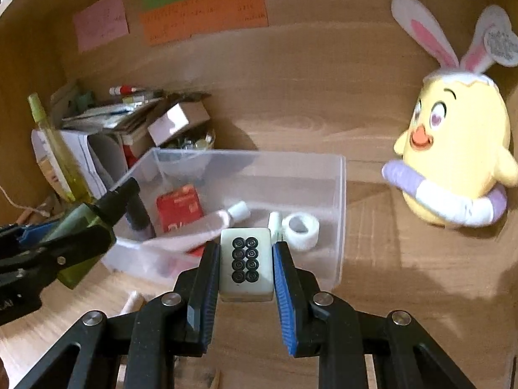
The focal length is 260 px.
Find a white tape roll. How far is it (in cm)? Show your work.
Location: (300, 226)
Edges: (301, 212), (301, 251)
Span in pixels = 251 - 212 = 39 px
Real span ≈ 4.2 cm
Depth = focal length * real span / span in pixels = 260 * 4.2 / 39 = 28.0 cm
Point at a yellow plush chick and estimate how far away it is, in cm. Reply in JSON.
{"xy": [454, 141], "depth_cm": 18.3}
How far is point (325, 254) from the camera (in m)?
0.260
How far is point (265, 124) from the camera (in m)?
0.401
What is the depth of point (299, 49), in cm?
31.3
